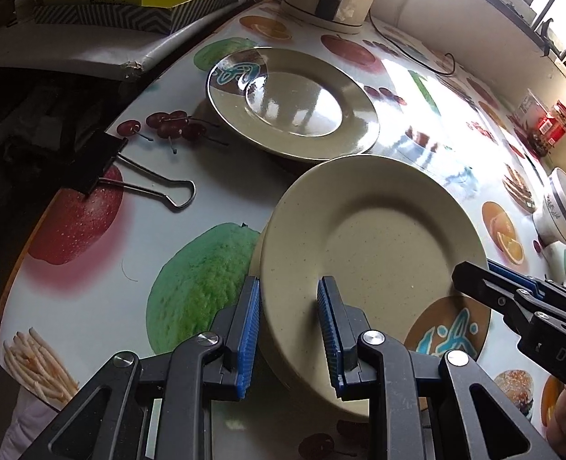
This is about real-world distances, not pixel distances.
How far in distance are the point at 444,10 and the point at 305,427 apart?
76.5 centimetres

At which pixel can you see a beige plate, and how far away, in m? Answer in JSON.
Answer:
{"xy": [380, 237], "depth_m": 0.153}

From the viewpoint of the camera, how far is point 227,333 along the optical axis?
8.5 cm

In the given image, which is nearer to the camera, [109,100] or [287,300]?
[287,300]

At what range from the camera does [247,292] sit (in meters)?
0.108

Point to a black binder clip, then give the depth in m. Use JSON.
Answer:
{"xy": [115, 168], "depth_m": 0.160}

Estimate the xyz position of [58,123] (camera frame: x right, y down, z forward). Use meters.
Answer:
(-0.447, -0.201, 0.392)

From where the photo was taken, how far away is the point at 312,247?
5.35 inches

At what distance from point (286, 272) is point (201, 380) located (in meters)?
0.068

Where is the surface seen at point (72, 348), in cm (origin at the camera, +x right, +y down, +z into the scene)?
(-11.0, 6.4, 10.6)

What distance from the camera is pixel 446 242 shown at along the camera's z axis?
0.159m

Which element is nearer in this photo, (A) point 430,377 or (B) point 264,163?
(A) point 430,377

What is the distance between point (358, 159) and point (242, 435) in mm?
164

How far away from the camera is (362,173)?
0.512 ft

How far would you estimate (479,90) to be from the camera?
0.452 meters

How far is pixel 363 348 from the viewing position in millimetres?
76

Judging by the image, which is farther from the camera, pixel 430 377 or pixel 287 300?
pixel 287 300

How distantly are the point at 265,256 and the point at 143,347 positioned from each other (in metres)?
0.079

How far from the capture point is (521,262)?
220 mm
